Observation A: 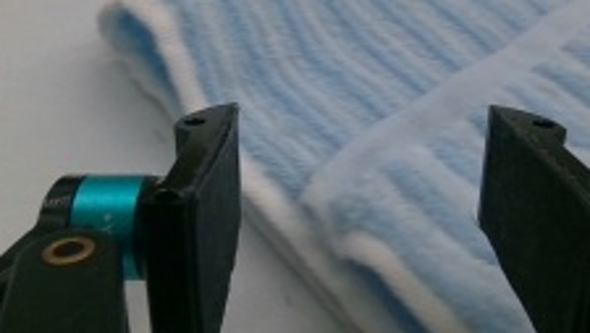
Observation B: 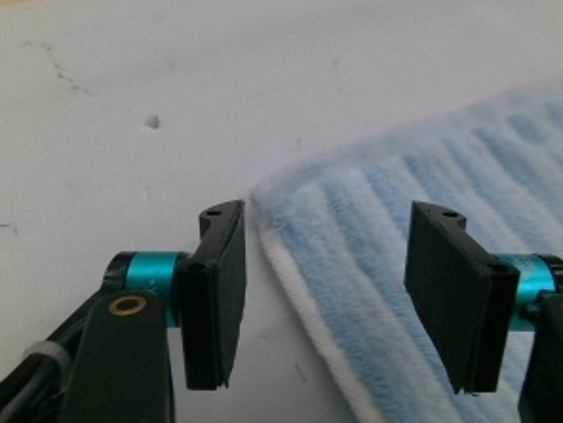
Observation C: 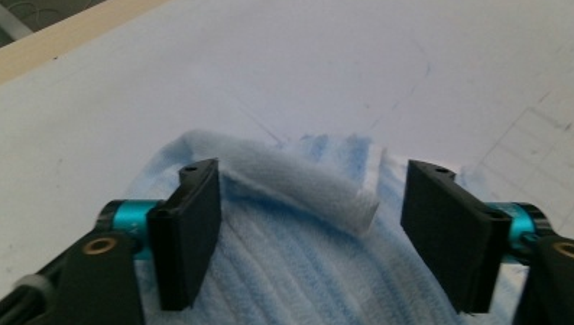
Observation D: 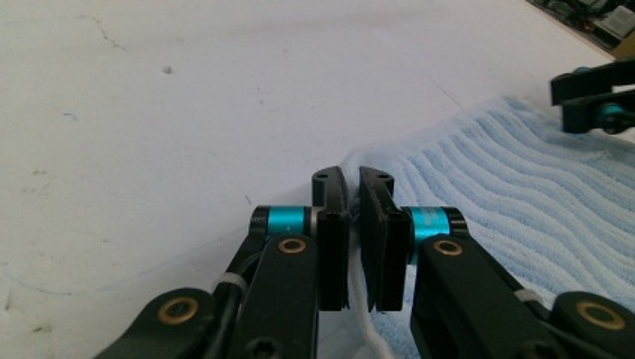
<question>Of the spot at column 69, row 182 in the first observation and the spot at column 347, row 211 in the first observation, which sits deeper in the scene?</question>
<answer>the spot at column 347, row 211 in the first observation</answer>
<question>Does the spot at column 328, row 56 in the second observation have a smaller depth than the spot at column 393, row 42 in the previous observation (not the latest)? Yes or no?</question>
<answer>yes</answer>
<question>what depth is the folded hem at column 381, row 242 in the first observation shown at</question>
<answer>about 5.2 inches</answer>
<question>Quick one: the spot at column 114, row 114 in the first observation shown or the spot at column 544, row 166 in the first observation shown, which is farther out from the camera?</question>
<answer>the spot at column 114, row 114 in the first observation shown</answer>
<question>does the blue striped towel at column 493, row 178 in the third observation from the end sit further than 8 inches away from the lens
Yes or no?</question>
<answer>no</answer>
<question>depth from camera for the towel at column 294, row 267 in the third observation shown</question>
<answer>about 5.5 inches</answer>
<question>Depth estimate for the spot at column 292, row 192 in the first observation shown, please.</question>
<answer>about 5.9 inches</answer>
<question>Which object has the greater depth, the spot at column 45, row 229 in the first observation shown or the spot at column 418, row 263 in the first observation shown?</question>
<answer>the spot at column 418, row 263 in the first observation shown</answer>
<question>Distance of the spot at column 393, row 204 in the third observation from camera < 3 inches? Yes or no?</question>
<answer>no</answer>
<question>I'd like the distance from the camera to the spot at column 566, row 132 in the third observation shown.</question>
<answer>about 7.7 inches</answer>
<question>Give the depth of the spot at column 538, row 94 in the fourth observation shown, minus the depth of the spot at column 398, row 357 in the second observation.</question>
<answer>7.5 inches</answer>
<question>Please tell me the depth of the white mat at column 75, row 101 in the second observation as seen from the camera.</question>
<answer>about 6.2 inches</answer>
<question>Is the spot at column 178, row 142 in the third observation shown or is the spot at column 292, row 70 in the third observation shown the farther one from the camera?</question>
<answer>the spot at column 292, row 70 in the third observation shown</answer>
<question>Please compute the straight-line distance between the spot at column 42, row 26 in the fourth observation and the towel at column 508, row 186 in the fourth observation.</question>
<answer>about 11.8 inches</answer>
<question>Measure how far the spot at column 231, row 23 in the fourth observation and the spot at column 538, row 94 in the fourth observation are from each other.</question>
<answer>about 11.2 inches</answer>
